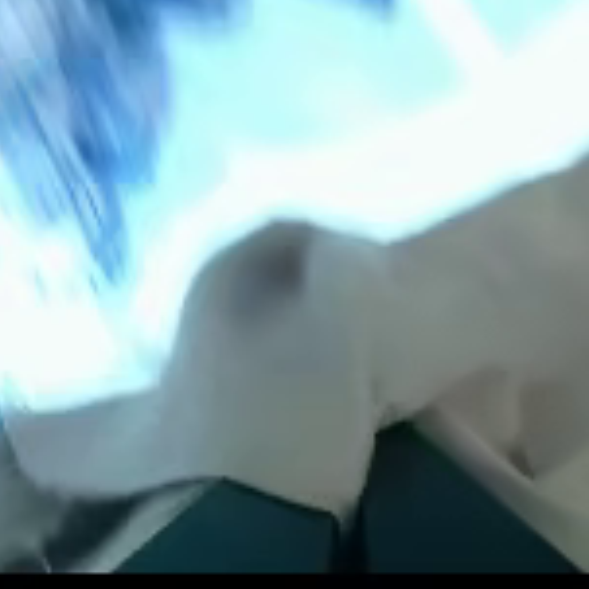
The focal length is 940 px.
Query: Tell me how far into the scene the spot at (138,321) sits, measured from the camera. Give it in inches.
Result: Close to 20 inches.
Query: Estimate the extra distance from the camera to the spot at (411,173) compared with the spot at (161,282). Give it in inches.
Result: I'd say 3 inches.
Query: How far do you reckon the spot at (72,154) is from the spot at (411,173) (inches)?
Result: Approximately 9 inches.
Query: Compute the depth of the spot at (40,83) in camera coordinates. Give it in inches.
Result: 22 inches from the camera.
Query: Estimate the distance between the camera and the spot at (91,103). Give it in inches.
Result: About 23 inches from the camera.
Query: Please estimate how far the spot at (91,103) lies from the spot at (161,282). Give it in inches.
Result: Estimated: 5 inches.
